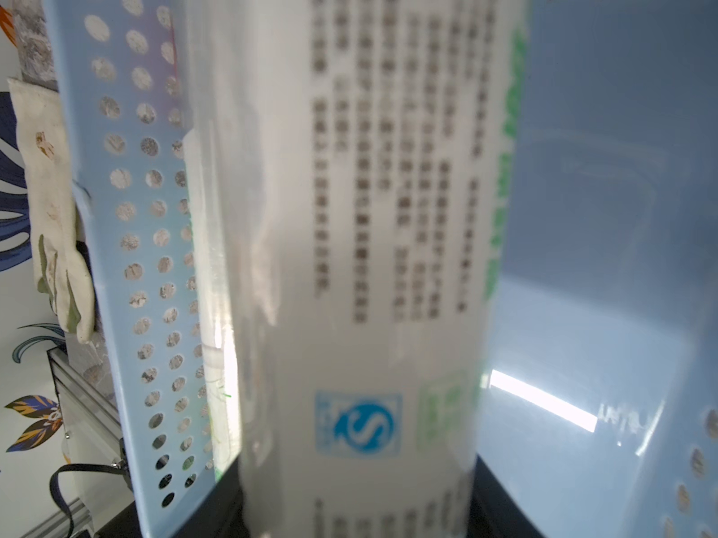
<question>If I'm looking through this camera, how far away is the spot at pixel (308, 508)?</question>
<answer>It's about 6.2 centimetres away.</answer>
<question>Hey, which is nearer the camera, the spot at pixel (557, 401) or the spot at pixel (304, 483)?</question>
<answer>Going with the spot at pixel (304, 483).</answer>
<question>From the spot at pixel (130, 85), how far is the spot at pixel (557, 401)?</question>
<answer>roughly 23.7 centimetres</answer>
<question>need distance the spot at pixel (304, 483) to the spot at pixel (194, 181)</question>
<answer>Looks like 14.3 centimetres.</answer>
